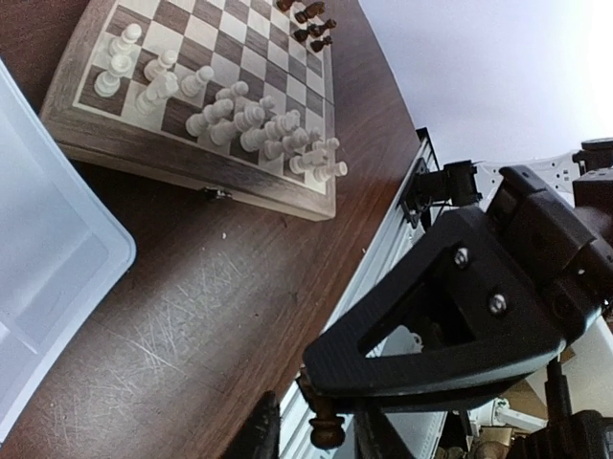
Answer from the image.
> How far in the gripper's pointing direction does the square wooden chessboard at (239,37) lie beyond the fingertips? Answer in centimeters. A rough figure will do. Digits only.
25
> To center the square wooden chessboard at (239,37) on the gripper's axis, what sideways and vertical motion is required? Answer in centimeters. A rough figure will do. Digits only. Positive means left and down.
(7, -15)
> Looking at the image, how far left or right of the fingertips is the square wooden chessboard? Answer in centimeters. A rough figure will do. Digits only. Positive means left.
7
